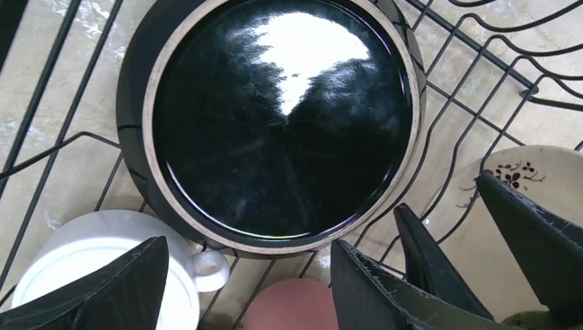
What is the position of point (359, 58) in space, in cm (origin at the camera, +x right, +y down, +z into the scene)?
(4.0, -6.3, 23.5)

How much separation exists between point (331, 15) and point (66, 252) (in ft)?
0.640

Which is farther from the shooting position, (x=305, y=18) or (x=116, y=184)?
(x=116, y=184)

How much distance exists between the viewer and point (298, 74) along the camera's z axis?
0.754 feet

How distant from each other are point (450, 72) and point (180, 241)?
23.3cm

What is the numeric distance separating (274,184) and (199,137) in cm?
5.5

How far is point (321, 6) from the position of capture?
219 mm

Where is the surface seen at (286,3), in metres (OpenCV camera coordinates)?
(-0.003, -0.088, 0.215)

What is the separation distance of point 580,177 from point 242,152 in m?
0.215

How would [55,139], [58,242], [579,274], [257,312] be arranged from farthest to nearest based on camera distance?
[257,312], [55,139], [58,242], [579,274]

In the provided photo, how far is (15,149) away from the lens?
0.804 ft

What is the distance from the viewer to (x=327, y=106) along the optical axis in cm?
24.0

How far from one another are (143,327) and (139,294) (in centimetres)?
1.2

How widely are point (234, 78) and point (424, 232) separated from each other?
13.3cm

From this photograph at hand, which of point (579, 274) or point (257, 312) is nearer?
point (579, 274)

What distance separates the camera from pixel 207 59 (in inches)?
8.43

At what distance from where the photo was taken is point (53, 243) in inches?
8.33

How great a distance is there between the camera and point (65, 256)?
0.652 ft

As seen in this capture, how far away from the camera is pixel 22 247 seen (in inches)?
10.42

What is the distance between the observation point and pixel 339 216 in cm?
26.3

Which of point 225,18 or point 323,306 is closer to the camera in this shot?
point 225,18

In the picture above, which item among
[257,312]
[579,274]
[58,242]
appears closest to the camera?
[579,274]

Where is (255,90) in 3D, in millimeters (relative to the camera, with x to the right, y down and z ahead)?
(-21, -43, 227)
